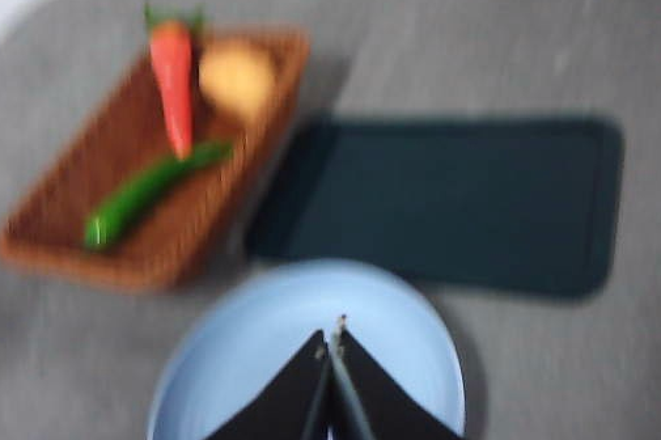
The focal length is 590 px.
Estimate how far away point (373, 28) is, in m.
0.602
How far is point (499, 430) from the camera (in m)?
0.338
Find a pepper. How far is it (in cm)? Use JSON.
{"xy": [152, 193], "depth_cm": 51.4}
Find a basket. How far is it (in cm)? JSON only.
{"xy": [60, 227], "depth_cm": 51.8}
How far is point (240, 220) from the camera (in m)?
0.496
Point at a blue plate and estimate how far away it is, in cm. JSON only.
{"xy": [244, 352], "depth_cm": 42.1}
